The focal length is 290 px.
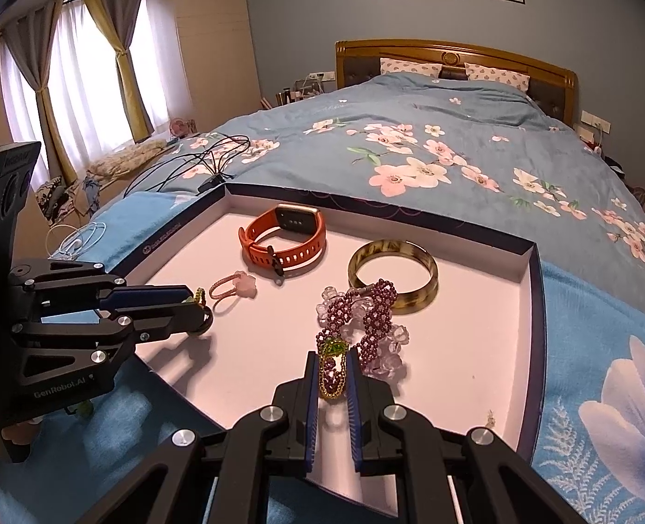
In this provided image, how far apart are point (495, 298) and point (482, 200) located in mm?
295

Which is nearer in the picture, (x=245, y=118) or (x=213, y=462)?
(x=213, y=462)

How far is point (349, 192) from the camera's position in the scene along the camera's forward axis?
422 millimetres

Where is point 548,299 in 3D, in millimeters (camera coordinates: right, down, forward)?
(161, 22, 154)

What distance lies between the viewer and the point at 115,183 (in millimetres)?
1617

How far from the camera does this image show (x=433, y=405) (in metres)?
0.12

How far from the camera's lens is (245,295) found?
0.642ft

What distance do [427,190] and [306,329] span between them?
13.18 inches

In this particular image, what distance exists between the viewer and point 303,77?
2.21 metres

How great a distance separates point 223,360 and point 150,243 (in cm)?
14.1

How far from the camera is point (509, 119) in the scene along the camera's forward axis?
1.07m

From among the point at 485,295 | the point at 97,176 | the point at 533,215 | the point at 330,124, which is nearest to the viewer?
the point at 485,295

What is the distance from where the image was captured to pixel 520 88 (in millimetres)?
1183

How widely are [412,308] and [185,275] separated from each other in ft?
0.59

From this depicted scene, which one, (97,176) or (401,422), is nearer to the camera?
(401,422)

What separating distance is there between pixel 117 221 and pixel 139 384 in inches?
12.18

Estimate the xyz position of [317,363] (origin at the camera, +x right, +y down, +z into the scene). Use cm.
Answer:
(-0.2, 4.1, 11.0)

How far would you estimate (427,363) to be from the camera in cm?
13.9

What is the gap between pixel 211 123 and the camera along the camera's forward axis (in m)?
2.20

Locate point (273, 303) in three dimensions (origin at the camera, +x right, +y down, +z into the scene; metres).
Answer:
(-0.033, 0.028, 0.187)

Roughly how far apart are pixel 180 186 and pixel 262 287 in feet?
2.04

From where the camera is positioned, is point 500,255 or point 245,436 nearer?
point 245,436

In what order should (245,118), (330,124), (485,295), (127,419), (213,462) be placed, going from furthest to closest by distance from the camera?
1. (245,118)
2. (330,124)
3. (485,295)
4. (127,419)
5. (213,462)
